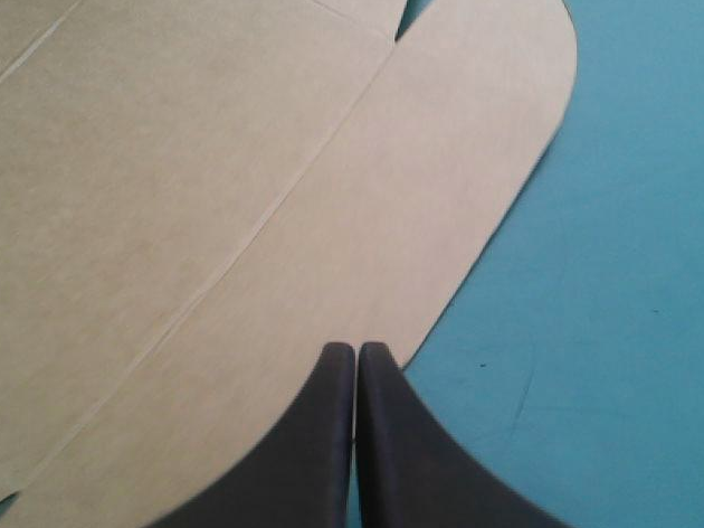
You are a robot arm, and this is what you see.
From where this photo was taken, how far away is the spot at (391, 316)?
9.4 inches
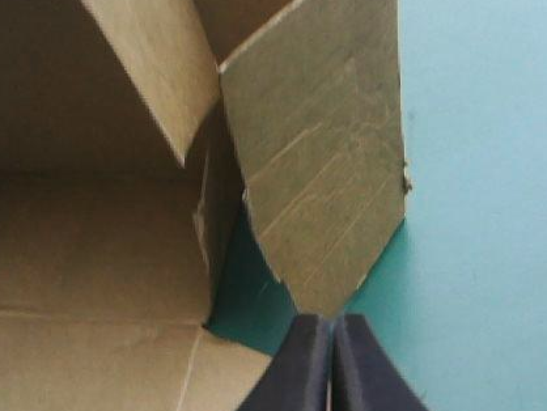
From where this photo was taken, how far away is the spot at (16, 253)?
14.9 inches
